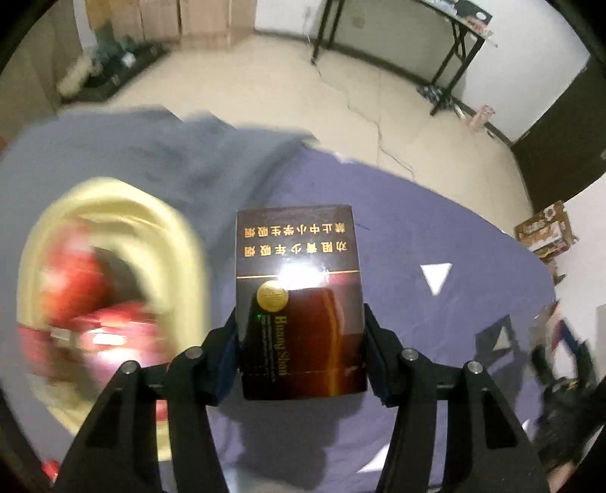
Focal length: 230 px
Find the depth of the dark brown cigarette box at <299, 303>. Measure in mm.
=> Its depth is about 96 mm.
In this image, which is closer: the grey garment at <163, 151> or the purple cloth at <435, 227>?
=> The grey garment is closer to the camera.
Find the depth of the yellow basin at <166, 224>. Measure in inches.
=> 6.3 in.
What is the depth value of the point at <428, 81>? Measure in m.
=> It's 1.243 m away.
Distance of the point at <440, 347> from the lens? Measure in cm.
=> 20.4 cm from the camera.
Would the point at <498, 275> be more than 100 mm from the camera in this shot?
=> Yes
